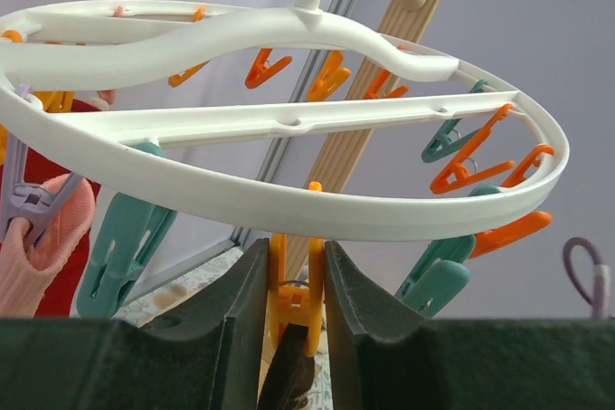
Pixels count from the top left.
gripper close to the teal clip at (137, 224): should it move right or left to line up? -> Left
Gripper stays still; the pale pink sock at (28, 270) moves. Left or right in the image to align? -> Right
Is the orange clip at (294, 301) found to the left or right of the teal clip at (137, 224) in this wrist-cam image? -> Right
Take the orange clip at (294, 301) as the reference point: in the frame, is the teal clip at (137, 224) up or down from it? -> Up
